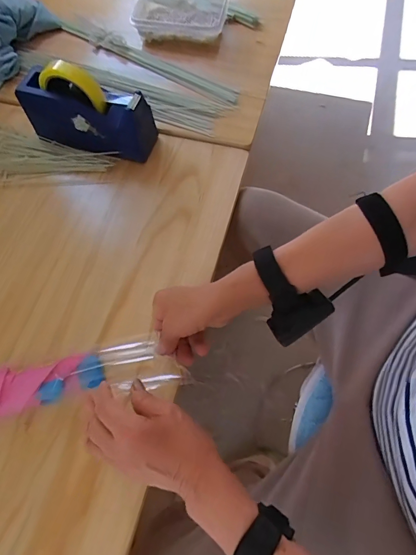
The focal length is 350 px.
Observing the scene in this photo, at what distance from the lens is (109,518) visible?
0.389 meters

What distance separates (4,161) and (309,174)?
101.7 centimetres

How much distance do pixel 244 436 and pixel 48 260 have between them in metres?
0.640

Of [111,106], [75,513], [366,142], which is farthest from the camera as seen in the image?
[366,142]

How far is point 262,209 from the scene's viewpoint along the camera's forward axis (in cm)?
56.2

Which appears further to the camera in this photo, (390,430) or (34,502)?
(34,502)

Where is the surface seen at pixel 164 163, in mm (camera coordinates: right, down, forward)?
(-74, -194, 592)

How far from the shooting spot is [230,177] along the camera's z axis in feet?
1.899

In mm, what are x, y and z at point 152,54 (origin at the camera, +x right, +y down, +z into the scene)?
(-109, -439, 686)

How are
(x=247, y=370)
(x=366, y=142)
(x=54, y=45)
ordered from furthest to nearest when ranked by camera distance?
(x=366, y=142) > (x=247, y=370) > (x=54, y=45)

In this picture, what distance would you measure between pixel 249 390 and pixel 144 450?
64.8 centimetres

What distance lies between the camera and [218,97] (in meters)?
0.638

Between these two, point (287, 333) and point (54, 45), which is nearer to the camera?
point (287, 333)

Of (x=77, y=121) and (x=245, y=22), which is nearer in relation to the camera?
(x=77, y=121)

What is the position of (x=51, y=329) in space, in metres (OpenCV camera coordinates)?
(-0.236, 0.078, 0.525)

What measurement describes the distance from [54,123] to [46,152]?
0.053 metres

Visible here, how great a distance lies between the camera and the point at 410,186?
30.2 centimetres

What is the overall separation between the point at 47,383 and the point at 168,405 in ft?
0.584

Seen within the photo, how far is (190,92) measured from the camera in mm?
642

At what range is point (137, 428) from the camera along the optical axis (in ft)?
1.071

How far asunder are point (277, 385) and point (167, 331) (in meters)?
0.620

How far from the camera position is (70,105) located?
0.530 metres

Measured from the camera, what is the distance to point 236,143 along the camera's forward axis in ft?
1.963
